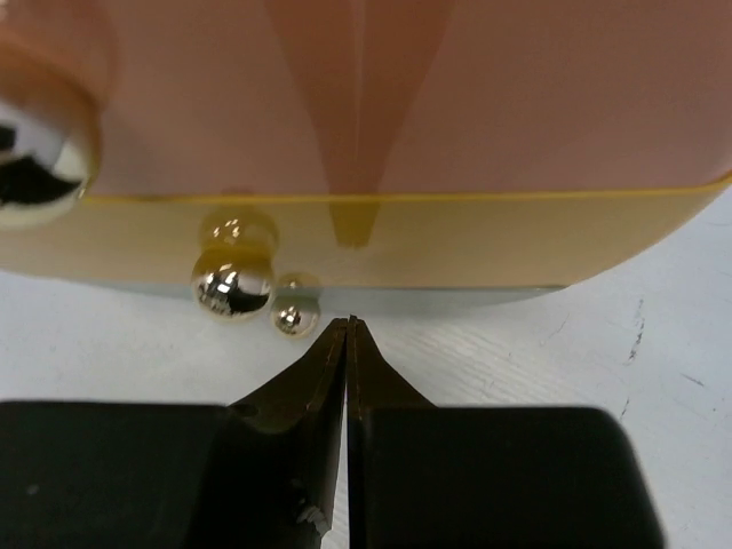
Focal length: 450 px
The small shiny knob at [232, 280] — depth in centimetres?
=> 11.9 centimeters
What's the grasp width for the small shiny knob at [232, 280] in centimetres?
=> 2.1 centimeters
